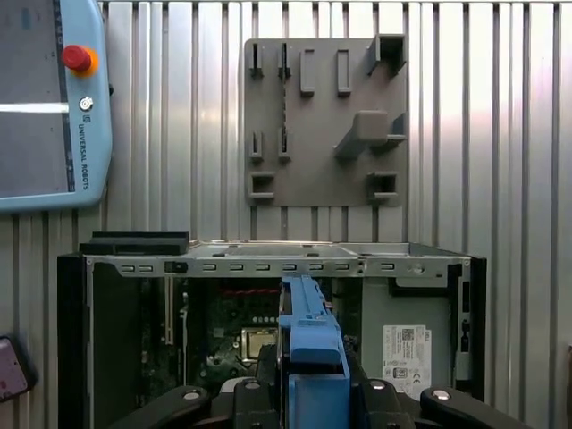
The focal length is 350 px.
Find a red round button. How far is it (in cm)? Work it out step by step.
Pixel: (76, 58)
Edge pixels: (63, 58), (90, 58)
Size in pixels = 90 − 63 = 27 px
Physical size ≈ 3.0 cm
Distance from the camera = focal length × physical size ÷ size in pixels = 350 × 3.0 ÷ 27 = 38.9 cm
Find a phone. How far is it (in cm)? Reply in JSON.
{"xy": [16, 375], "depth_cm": 45.3}
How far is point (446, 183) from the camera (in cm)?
46.1
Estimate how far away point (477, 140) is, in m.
0.460
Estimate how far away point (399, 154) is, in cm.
45.6
